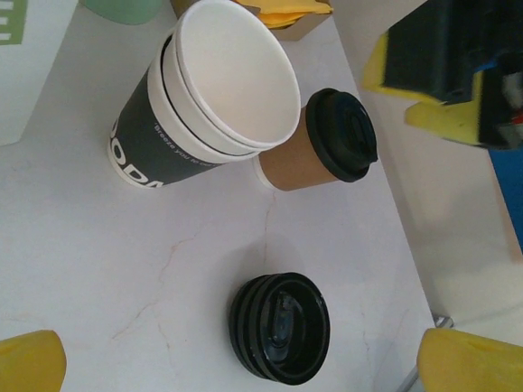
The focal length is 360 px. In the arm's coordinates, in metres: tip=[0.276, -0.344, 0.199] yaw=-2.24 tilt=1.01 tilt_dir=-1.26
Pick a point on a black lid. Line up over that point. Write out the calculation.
Black lid: pixel (339, 126)
Where the gripper would land: (53, 343)
Error right in the image ≈ 0.169 m
Error up in the image ≈ 0.171 m
Image right, in the arm's axes = (cos(yaw), sin(yaw)) = (cos(-2.24), sin(-2.24)) = (-0.620, -0.784)
Image up, in the arm's axes = (-sin(yaw), cos(yaw)) = (0.784, -0.620)
Move = error right × image right + error up × image up = 0.169 × (-0.620, -0.784) + 0.171 × (0.784, -0.620) = (0.029, -0.239) m
Goal = tip + move = (0.276, -0.344) + (0.029, -0.239) = (0.305, -0.583) m
Distance to move = √(0.029² + (-0.239)²) = 0.241 m
Lined up to begin with (within 0.02 m)? 0.241 ≥ 0.02, so no
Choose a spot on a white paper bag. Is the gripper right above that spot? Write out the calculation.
White paper bag: pixel (2, 42)
Where the gripper would land: (53, 343)
Error right in the image ≈ -0.064 m
Error up in the image ≈ 0.110 m
Image right, in the arm's axes = (cos(yaw), sin(yaw)) = (cos(-2.24), sin(-2.24)) = (-0.620, -0.784)
Image up, in the arm's axes = (-sin(yaw), cos(yaw)) = (0.784, -0.620)
Move = error right × image right + error up × image up = -0.064 × (-0.620, -0.784) + 0.110 × (0.784, -0.620) = (0.126, -0.018) m
Goal = tip + move = (0.276, -0.344) + (0.126, -0.018) = (0.402, -0.362) m
Distance to move = √(0.126² + (-0.018)²) = 0.127 m
Lined up (within 0.02 m)? 0.127 ≥ 0.02, so no
